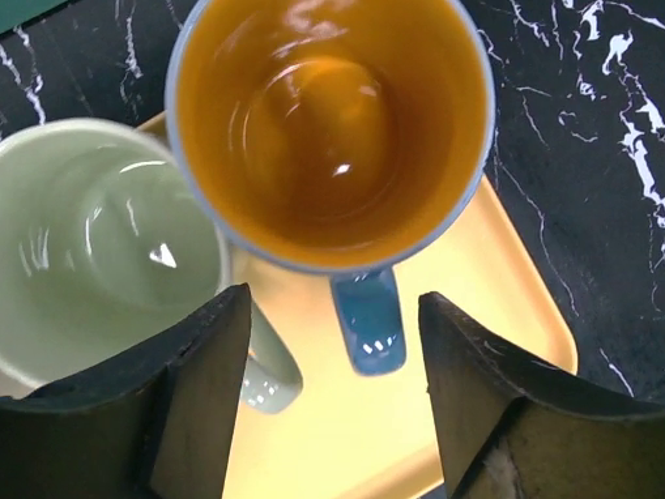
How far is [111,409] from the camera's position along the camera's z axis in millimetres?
59

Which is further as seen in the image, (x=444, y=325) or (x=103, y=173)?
(x=103, y=173)

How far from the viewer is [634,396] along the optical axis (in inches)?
10.56

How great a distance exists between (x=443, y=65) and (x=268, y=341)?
0.112 metres

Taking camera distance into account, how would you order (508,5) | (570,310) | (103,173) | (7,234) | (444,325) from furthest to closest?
(570,310) → (508,5) → (103,173) → (7,234) → (444,325)

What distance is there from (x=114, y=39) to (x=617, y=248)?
26.7 cm

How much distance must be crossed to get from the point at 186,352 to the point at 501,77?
213 mm

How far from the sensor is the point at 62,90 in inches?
9.29

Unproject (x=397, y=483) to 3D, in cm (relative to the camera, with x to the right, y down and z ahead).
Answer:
(3.4, 12.1, 26.3)

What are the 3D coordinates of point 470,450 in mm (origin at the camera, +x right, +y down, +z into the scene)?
(25, 36, 91)

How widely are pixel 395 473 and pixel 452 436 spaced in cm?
17.8

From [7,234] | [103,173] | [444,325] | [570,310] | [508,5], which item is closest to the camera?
[444,325]

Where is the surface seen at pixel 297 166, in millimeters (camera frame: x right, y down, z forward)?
(-16, -39, 236)

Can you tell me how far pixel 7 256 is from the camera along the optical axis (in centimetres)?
17.6

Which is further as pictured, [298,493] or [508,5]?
[298,493]

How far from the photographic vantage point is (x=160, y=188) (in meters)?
0.234

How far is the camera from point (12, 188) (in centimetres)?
16.5

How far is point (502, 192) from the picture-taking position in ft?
0.825

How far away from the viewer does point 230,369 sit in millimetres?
120

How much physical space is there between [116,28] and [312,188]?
118 millimetres

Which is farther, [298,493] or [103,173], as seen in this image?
[298,493]

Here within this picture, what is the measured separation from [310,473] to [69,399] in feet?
0.719

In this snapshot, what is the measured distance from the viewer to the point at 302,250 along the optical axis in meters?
0.138
